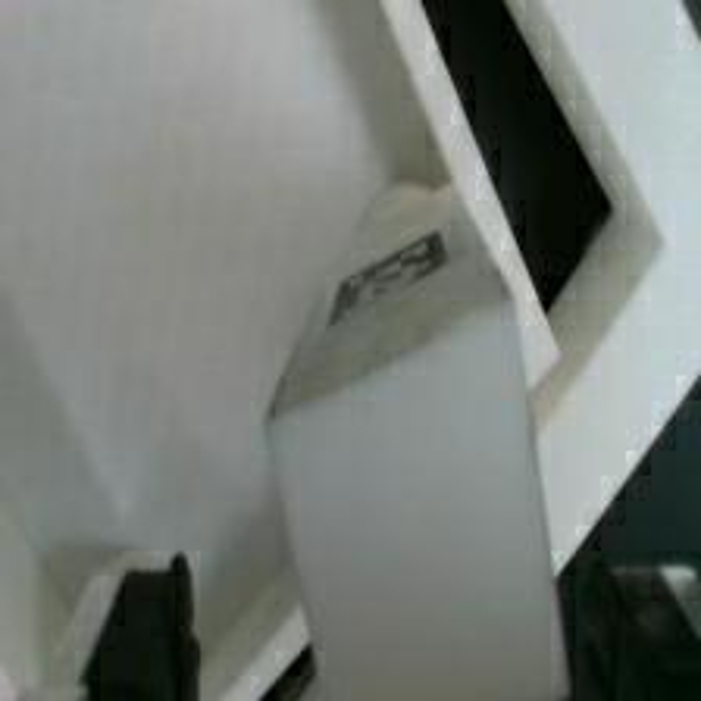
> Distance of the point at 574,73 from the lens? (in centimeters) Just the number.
10.9
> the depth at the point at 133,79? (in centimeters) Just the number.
14.0
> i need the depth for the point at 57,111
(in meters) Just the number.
0.143
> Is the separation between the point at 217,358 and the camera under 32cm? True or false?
True.
